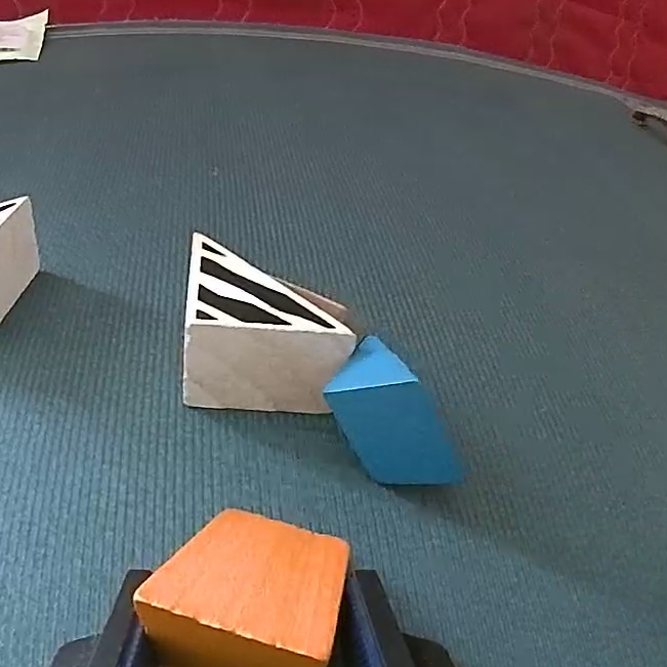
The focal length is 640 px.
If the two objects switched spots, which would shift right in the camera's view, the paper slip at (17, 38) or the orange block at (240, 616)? the paper slip
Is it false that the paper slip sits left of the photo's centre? no
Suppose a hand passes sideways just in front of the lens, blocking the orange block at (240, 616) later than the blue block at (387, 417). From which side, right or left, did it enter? right
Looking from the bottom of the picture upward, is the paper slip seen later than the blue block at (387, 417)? yes
